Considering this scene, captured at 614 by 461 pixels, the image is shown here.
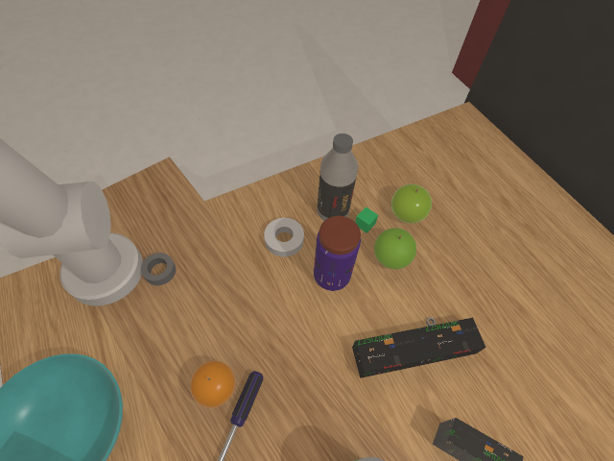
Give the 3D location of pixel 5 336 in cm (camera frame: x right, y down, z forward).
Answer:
(-46.5, 16.3, 60.0)

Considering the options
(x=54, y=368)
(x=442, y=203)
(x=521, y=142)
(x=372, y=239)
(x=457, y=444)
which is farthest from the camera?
(x=521, y=142)

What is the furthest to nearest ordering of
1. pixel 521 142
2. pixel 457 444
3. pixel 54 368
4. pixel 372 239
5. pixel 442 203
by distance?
pixel 521 142, pixel 442 203, pixel 372 239, pixel 54 368, pixel 457 444

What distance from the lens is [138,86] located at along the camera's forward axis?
86.89 inches

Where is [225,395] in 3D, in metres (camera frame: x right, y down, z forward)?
(-0.109, 0.222, 0.525)

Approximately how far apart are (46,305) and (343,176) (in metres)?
0.522

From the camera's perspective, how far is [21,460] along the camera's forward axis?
50.6cm

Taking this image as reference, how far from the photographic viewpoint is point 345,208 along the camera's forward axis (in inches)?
27.54

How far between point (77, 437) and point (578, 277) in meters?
0.826

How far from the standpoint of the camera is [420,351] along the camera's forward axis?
56.9 cm

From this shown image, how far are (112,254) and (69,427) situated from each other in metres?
0.244

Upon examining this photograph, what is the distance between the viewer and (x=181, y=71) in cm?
229.0

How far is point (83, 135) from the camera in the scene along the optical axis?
6.543 ft

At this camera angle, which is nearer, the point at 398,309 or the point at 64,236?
the point at 64,236

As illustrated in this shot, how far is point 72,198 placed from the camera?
48.7cm

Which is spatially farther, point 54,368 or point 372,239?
point 372,239

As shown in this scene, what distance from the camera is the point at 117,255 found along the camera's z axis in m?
0.623

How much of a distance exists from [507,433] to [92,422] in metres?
0.578

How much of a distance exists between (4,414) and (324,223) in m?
0.499

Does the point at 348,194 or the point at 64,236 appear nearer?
the point at 64,236

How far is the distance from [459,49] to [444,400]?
249.8 centimetres

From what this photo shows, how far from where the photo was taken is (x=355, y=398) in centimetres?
56.7

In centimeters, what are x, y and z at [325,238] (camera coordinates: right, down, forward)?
(2.6, 1.1, 54.7)
